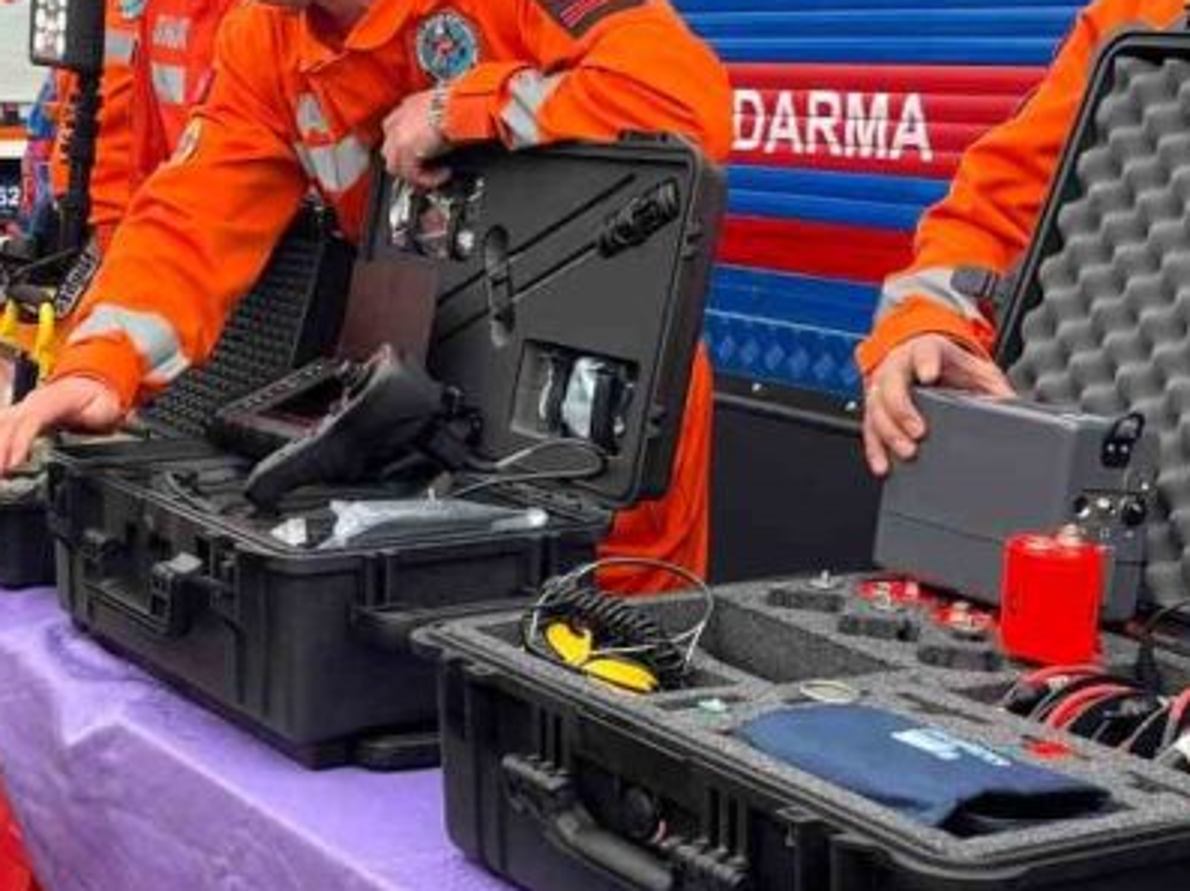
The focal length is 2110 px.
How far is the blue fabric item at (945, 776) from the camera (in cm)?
129.6
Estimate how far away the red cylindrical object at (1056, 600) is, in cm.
166.1
